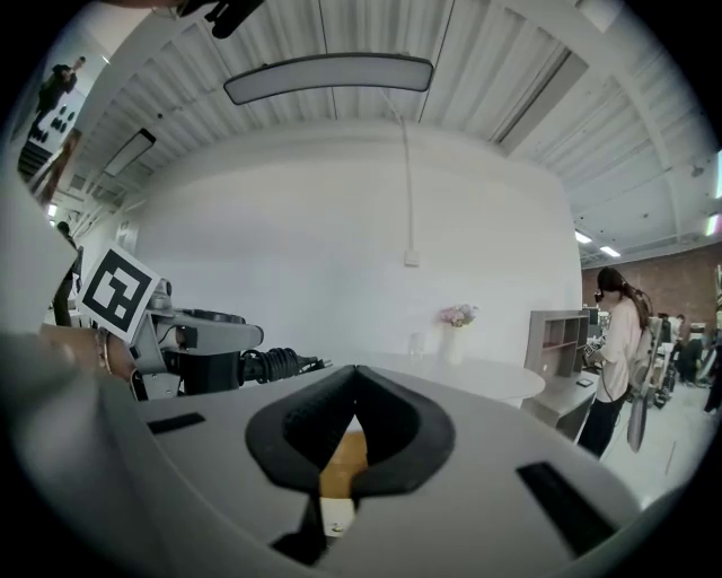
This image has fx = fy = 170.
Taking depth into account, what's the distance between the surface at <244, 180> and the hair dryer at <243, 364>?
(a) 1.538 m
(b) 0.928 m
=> a
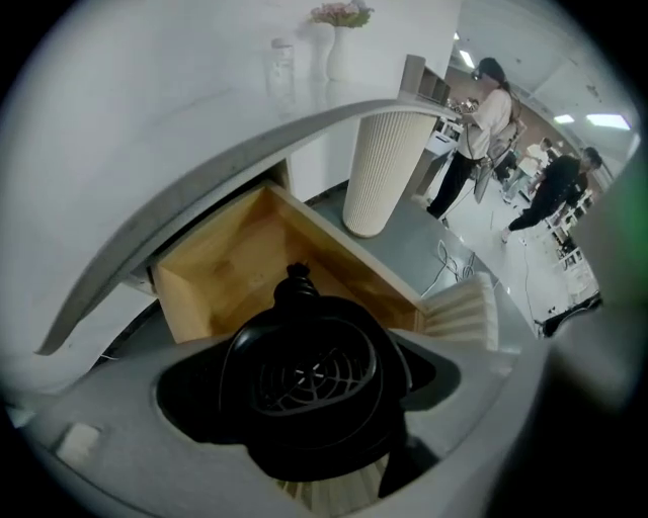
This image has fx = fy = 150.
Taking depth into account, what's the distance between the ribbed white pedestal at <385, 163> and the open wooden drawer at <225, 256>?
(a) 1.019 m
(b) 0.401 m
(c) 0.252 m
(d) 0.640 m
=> d
